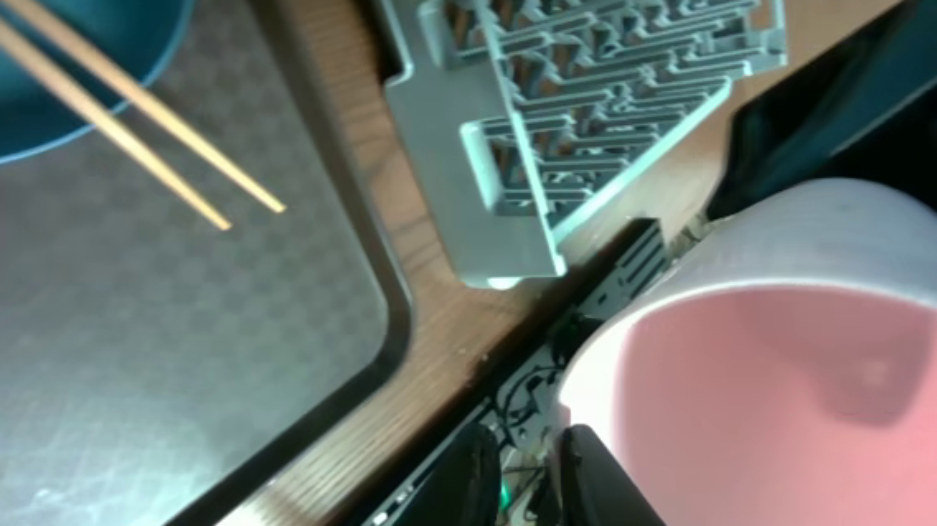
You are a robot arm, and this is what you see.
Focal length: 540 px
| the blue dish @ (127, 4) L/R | left |
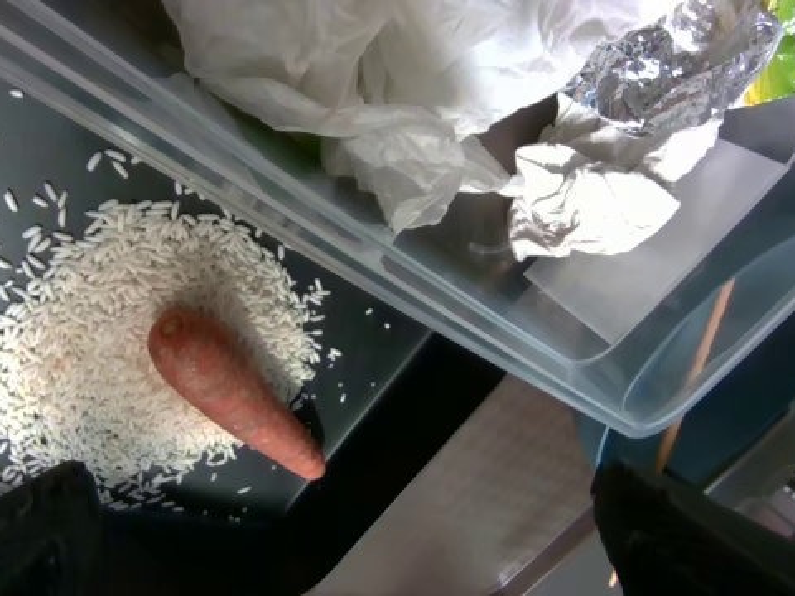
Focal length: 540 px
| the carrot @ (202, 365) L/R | left |
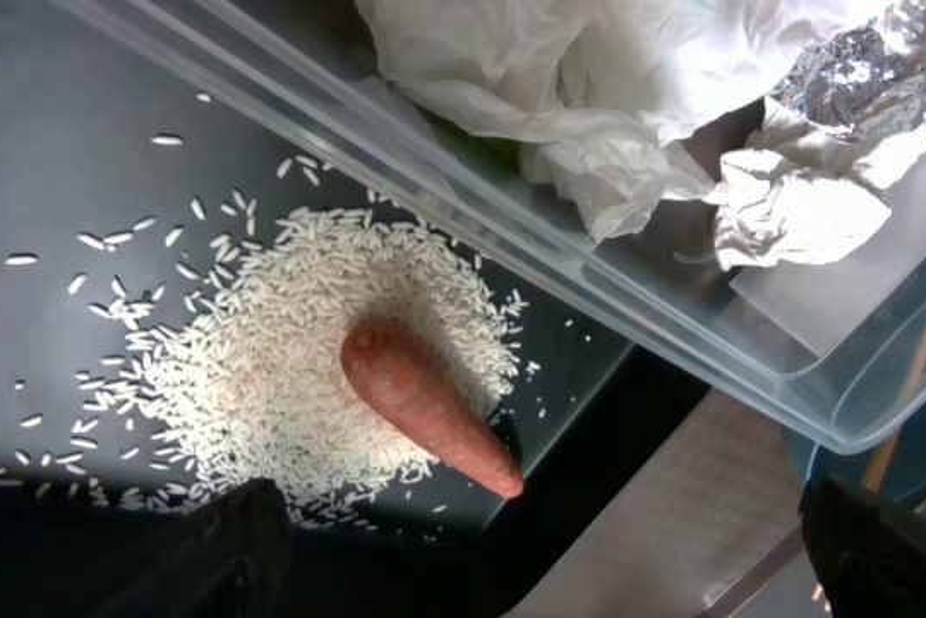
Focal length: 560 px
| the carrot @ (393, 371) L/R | left |
